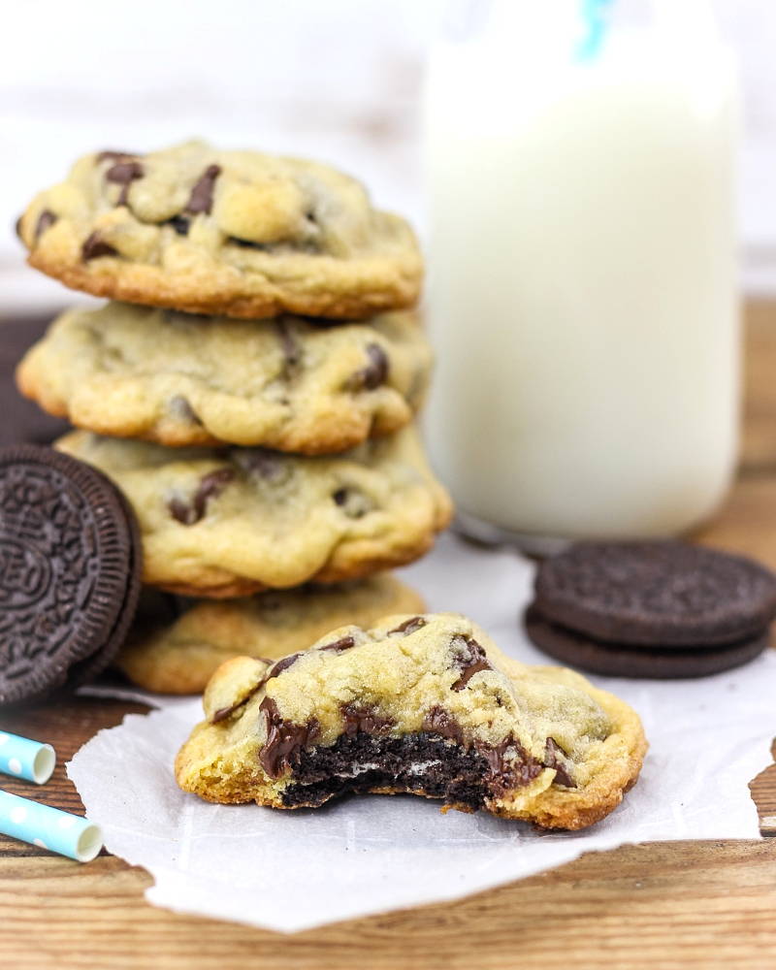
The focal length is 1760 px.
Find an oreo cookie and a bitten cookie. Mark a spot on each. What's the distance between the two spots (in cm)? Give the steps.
Oreo cookie: pixel (637, 658), depth ≈ 33.3 cm
Bitten cookie: pixel (412, 726), depth ≈ 27.8 cm
Difference in the image plane ≈ 4.4 cm
Depth difference = 33.3 - 27.8 = 5.5 cm
Straight-line distance = √(difference in the image plane² + depth difference²) = √(4.4² + 5.5²) = 7.0 cm
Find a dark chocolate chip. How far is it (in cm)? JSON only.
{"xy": [283, 740], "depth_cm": 27.6}
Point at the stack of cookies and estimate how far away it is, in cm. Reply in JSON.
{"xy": [242, 394], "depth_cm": 31.5}
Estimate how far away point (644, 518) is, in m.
0.400
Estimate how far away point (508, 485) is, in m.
0.400
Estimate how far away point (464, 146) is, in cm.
38.1
